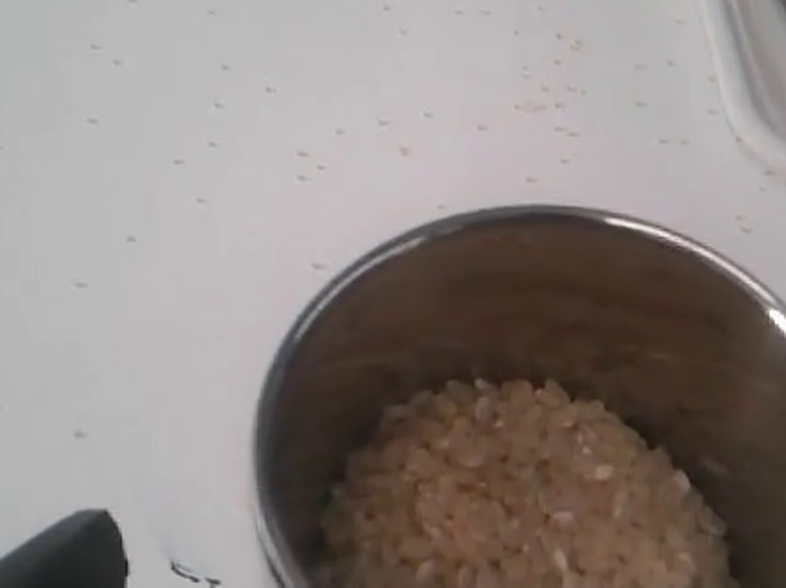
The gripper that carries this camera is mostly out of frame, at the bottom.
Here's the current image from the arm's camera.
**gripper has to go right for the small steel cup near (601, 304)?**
yes

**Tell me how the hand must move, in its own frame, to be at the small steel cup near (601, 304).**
1.8 cm to the right, 2.9 cm up, 2.3 cm forward

